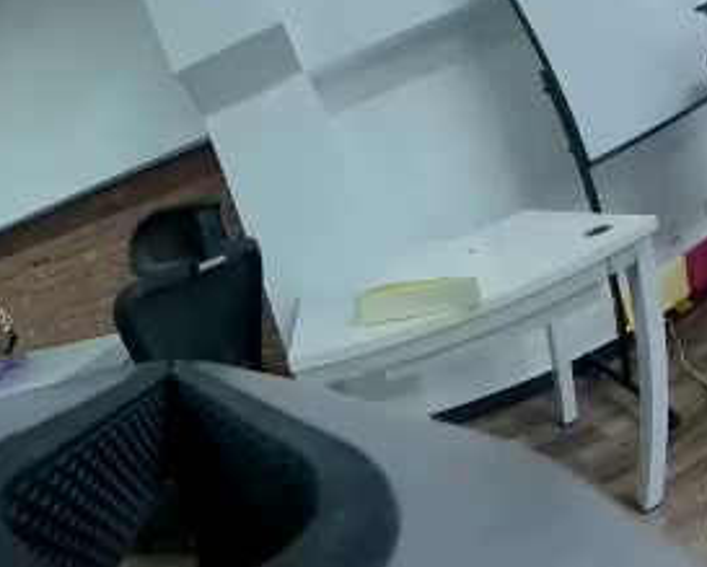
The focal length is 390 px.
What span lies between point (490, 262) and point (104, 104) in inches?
57.05

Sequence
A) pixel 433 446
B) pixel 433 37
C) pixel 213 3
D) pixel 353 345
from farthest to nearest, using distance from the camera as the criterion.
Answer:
1. pixel 433 37
2. pixel 213 3
3. pixel 353 345
4. pixel 433 446

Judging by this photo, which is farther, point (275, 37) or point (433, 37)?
point (433, 37)

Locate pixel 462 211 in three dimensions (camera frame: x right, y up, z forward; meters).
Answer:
(0.405, 0.250, 1.523)

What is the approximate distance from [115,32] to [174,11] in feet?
1.370

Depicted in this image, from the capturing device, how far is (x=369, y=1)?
1203 millimetres

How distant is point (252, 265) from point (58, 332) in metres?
1.165

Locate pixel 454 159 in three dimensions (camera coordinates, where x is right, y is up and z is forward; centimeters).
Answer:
(38.9, 43.4, 148.3)

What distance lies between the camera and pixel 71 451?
64 mm

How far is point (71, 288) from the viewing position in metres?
1.484

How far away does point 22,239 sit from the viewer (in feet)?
4.621

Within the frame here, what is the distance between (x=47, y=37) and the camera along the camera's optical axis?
1.108 meters

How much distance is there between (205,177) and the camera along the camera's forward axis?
1427 millimetres

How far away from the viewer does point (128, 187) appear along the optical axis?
1401mm

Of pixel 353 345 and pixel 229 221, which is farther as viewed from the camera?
pixel 229 221

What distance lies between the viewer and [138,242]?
0.811 meters

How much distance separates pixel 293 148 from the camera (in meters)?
1.270

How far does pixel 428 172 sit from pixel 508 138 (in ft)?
1.098

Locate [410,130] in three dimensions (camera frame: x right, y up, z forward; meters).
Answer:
(0.235, 0.543, 1.449)

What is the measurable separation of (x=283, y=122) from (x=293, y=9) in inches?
17.19

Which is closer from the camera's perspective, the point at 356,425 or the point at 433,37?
the point at 356,425

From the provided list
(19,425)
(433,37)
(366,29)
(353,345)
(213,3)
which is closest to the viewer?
(19,425)

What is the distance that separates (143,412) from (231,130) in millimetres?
1317
